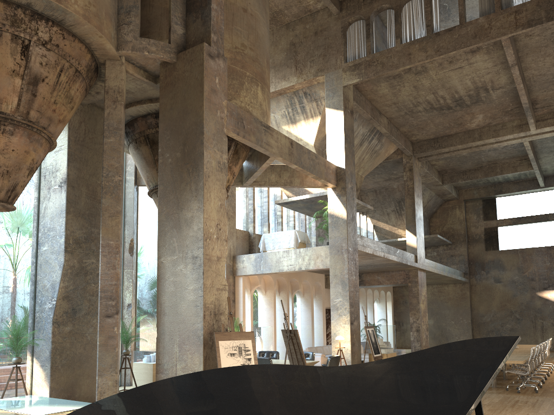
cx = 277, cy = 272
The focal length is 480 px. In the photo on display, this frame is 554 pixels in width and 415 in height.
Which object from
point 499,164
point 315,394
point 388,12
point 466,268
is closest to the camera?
point 315,394

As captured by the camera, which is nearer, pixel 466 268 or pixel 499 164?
pixel 499 164

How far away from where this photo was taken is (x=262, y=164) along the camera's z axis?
39.9ft

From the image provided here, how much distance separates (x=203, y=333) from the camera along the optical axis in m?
7.62

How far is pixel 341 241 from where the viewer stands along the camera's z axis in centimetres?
1402

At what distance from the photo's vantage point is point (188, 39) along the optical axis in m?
8.64

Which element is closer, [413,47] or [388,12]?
[413,47]

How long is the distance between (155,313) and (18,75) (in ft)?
160

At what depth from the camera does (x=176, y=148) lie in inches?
327

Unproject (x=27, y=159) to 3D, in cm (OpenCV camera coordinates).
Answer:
(-412, -186, 784)

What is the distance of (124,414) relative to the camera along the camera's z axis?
1.34 meters

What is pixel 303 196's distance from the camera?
1734 cm

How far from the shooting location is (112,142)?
8.26 m

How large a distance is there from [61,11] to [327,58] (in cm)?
948

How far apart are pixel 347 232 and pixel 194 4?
24.2ft

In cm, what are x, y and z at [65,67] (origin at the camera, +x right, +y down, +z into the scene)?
(-346, -334, 776)

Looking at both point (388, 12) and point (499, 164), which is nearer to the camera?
point (388, 12)

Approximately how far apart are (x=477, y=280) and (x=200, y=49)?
2377 cm

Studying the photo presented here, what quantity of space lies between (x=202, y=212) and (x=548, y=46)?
38.8 ft

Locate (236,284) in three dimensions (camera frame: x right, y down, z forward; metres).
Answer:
(-1.41, 0.45, 16.68)

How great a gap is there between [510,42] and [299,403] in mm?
14138

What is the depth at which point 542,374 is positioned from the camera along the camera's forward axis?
43.3 ft

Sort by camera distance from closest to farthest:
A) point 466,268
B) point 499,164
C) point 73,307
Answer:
point 73,307 < point 499,164 < point 466,268
